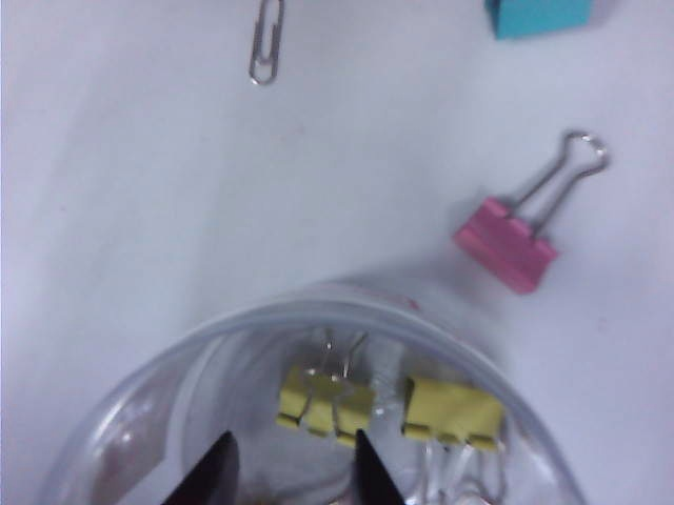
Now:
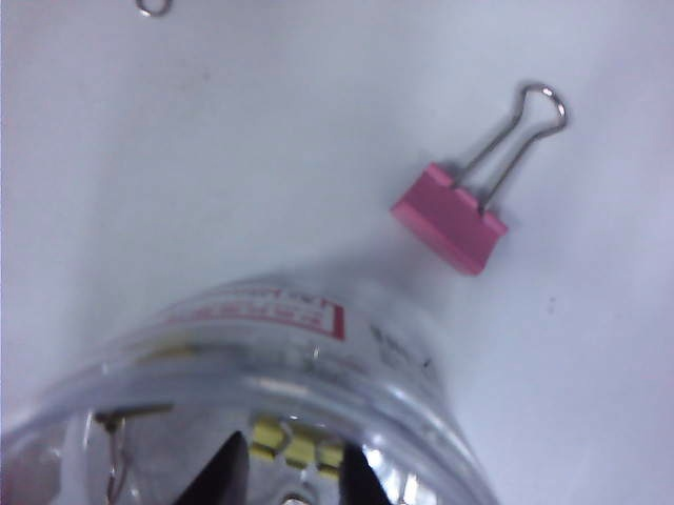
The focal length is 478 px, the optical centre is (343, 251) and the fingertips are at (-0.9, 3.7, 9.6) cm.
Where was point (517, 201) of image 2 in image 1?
[566, 229]
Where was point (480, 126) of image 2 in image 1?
[530, 166]
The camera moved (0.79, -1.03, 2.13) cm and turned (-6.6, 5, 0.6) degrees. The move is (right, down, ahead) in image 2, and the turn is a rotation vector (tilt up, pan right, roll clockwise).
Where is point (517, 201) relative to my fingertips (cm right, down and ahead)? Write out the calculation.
In image 1: (566, 229)
Lens distortion: small
Corrected for the turn = (566, 229) rotated by (6.6, -5, -0.6) degrees = (519, 173)
Parallax in y = 173 - 201 = -28 px
Pixels from centre = 173 - 251 = -78 px
Depth = (focal length * move down - pixels from centre * move ahead) / parallax = (478 * (-1.03) - (-78) * 2.13) / (-28) = (-492.34 - (-166.14)) / (-28) = -326.2 / (-28) = 11.7 cm
Right of the camera = (x - centre x) * depth / focal length = (517 - 343) * 11.7 / 478 = 4.3 cm
Down from the camera = (y - centre y) * depth / focal length = (201 - 251) * 11.7 / 478 = -1.2 cm
Offset = (right, down, depth) - fingertips = (4.3, -1.2, 11.7) - (-0.9, 3.7, 9.6) = (5.2, -4.9, 2.1) cm
Between the fingers? no
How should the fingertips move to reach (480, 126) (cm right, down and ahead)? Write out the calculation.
In image 1: (530, 166)
Lens distortion: small
Corrected for the turn = (530, 166) rotated by (6.6, -5, -0.6) degrees = (487, 109)
Parallax in y = 109 - 126 = -17 px
Pixels from centre = 109 - 251 = -142 px
Depth = (focal length * move down - pixels from centre * move ahead) / parallax = (478 * (-1.03) - (-142) * 2.13) / (-17) = (-492.34 - (-302.46)) / (-17) = -189.88 / (-17) = 11.2 cm
Right of the camera = (x - centre x) * depth / focal length = (480 - 343) * 11.2 / 478 = 3.2 cm
Down from the camera = (y - centre y) * depth / focal length = (126 - 251) * 11.2 / 478 = -2.9 cm
Offset = (right, down, depth) - fingertips = (3.2, -2.9, 11.2) - (-0.9, 3.7, 9.6) = (4.1, -6.6, 1.6) cm
Between the fingers? no
